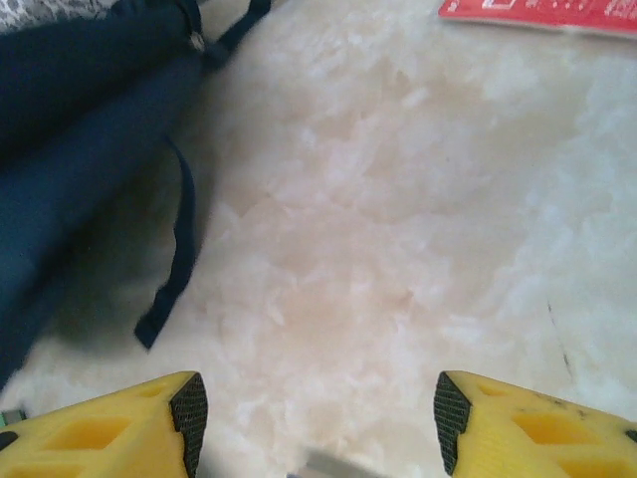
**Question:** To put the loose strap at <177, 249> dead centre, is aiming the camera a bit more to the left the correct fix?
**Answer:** yes

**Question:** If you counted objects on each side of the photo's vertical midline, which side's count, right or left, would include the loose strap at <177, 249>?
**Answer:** left

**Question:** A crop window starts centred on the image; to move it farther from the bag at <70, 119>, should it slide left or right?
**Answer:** right

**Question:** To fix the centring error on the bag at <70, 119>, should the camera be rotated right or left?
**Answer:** left

